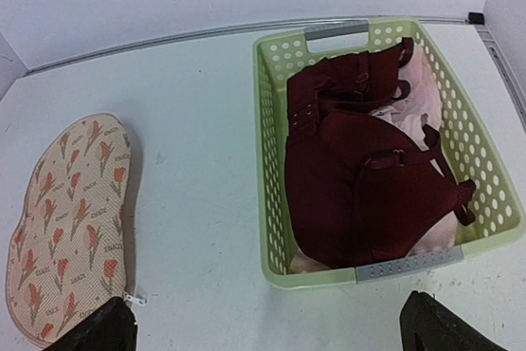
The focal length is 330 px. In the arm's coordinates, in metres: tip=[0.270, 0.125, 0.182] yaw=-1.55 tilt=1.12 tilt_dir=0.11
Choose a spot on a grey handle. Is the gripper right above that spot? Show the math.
Grey handle: pixel (326, 30)
Where the gripper would land: (316, 348)
Error right in the picture ≈ 0.052 m
Error up in the picture ≈ 0.325 m
Picture right, in the arm's axes = (cos(yaw), sin(yaw)) = (cos(-1.55), sin(-1.55)) = (0.021, -1.000)
Picture up, in the arm's axes = (-sin(yaw), cos(yaw)) = (1.000, 0.021)
Move = error right * picture right + error up * picture up = 0.052 * (0.021, -1.000) + 0.325 * (1.000, 0.021) = (0.326, -0.045) m
Target = tip + move = (0.270, 0.125) + (0.326, -0.045) = (0.596, 0.080) m
Length of the move = sqrt(0.326^2 + (-0.045)^2) = 0.329 m
Lined up (within 0.02 m)? 0.329 >= 0.02, so no
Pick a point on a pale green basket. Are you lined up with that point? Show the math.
Pale green basket: pixel (281, 54)
Where the gripper would land: (316, 348)
Error right in the picture ≈ -0.007 m
Error up in the picture ≈ 0.318 m
Picture right, in the arm's axes = (cos(yaw), sin(yaw)) = (cos(-1.55), sin(-1.55)) = (0.021, -1.000)
Picture up, in the arm's axes = (-sin(yaw), cos(yaw)) = (1.000, 0.021)
Move = error right * picture right + error up * picture up = -0.007 * (0.021, -1.000) + 0.318 * (1.000, 0.021) = (0.318, 0.014) m
Target = tip + move = (0.270, 0.125) + (0.318, 0.014) = (0.588, 0.139) m
Length of the move = sqrt(0.318^2 + 0.014^2) = 0.318 m
Lined up (within 0.02 m)? 0.318 >= 0.02, so no
